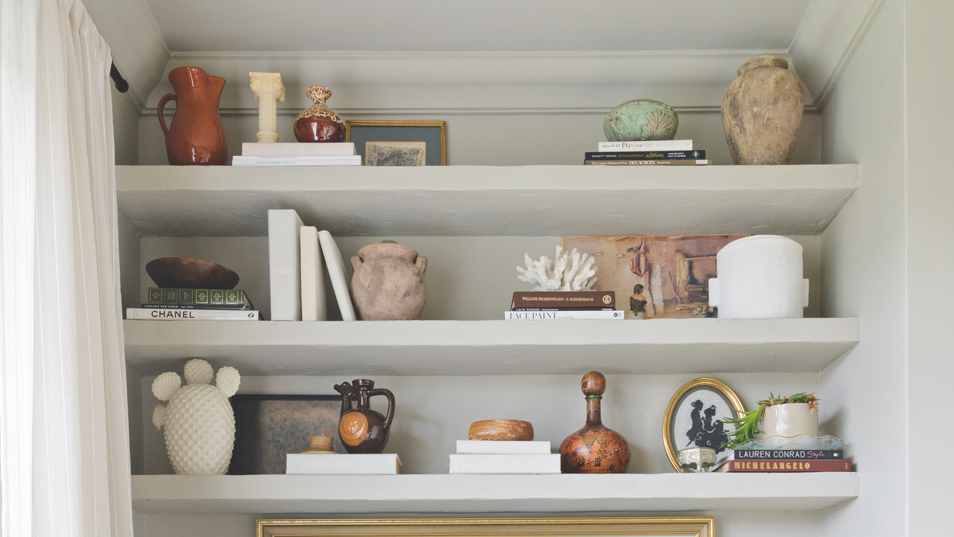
Q1. Verify: width of the white textured pineapple vase at <197, 418> > 0.07 meters? Format: JSON
A1. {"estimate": true}

Q2. More than 0.3 meters wide: is that true of the terracotta pitcher at <194, 118>? Format: JSON
A2. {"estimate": false}

Q3. Would you say the wooden gourd decanter at <595, 438> is wider than 0.2 meters? Format: JSON
A3. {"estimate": false}

Q4. The stone urn at <763, 112>: how wide in m? Format: JSON
A4. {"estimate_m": 0.17}

Q5. Between the terracotta pitcher at <194, 118> and the wooden bowl at <190, 274>, how far is it in m? Format: JSON
A5. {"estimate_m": 0.35}

Q6. Quick one: the white textured pineapple vase at <197, 418> or the wooden bowl at <190, 274>, which is bigger? Format: JSON
A6. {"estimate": "white textured pineapple vase"}

Q7. I need the length of the terracotta pitcher at <194, 118>. (in m) Format: JSON
A7. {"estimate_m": 0.22}

